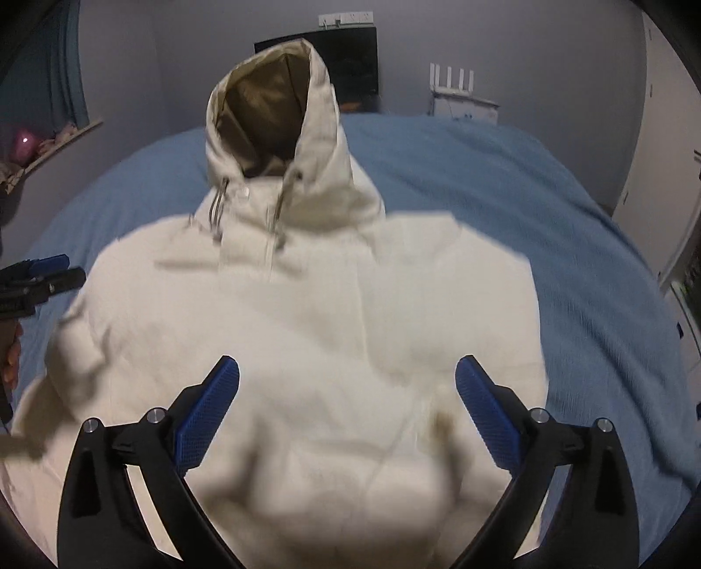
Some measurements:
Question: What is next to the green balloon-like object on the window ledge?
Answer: That shiny round object is pink, not green.

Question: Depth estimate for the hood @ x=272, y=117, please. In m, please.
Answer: 0.341

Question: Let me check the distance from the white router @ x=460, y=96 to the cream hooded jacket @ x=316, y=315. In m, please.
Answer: 1.571

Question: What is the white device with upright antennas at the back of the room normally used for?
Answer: It is normally used to provide a wireless internet connection.

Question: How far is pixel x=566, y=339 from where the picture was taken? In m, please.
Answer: 0.191

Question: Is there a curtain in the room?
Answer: Yes, at the left.

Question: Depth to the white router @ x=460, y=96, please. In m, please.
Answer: 1.137

